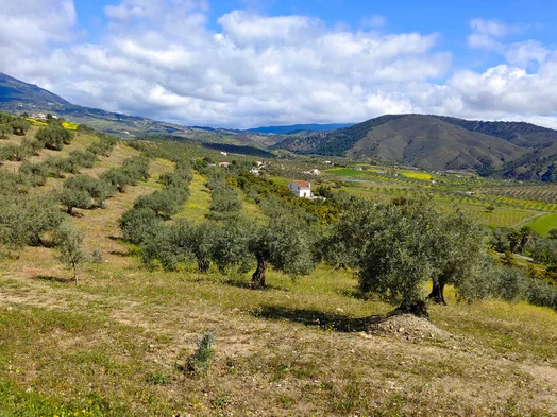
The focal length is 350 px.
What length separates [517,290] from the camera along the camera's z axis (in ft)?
159

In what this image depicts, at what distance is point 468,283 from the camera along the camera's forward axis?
27.3 metres

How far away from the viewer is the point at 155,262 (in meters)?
40.3

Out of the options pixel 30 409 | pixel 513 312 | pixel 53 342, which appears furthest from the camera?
pixel 513 312

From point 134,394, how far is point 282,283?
25.3 metres

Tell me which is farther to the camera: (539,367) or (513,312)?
(513,312)

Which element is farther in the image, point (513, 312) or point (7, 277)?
point (513, 312)

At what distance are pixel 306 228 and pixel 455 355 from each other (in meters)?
20.1

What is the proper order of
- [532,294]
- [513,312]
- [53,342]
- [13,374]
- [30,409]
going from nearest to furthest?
[30,409] < [13,374] < [53,342] < [513,312] < [532,294]

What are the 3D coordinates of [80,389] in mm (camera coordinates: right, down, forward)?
(-6939, 6366, 12050)

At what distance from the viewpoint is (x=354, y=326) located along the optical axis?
21996 millimetres

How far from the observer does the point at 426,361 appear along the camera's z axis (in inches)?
650

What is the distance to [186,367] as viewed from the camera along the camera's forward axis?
46.0 feet

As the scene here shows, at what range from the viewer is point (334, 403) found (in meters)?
12.5

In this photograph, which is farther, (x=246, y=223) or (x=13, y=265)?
(x=246, y=223)

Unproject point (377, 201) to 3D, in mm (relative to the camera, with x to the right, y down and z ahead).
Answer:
(6670, -489, 23849)

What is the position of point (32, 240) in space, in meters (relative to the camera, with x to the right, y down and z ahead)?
(-30.53, 3.98, 42.52)

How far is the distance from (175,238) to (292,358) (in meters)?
28.1

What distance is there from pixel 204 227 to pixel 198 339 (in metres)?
24.5

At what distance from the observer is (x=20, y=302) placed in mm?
20533

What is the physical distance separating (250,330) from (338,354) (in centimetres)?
509

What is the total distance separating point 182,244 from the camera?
132 feet

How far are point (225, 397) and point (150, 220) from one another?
47.9 meters
